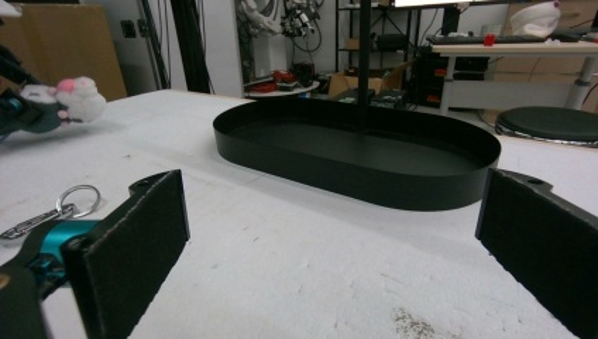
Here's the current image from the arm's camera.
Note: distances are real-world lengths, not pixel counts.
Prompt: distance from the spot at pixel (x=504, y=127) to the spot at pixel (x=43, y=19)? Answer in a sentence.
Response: The spot at pixel (x=43, y=19) lies at a distance from the spot at pixel (x=504, y=127) of about 206 cm.

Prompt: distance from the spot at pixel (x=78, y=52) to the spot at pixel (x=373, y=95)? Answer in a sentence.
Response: The spot at pixel (x=373, y=95) lies at a distance from the spot at pixel (x=78, y=52) of about 165 cm.

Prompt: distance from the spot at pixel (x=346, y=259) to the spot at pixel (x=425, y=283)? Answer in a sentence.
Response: The spot at pixel (x=425, y=283) lies at a distance from the spot at pixel (x=346, y=259) of about 5 cm.

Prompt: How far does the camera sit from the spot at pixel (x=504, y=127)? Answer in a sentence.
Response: The spot at pixel (x=504, y=127) has a depth from the camera of 95 cm.

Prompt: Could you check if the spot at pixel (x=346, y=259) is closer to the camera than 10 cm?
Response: no

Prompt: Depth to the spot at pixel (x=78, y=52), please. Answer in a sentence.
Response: The spot at pixel (x=78, y=52) lies at roughly 164 cm from the camera.

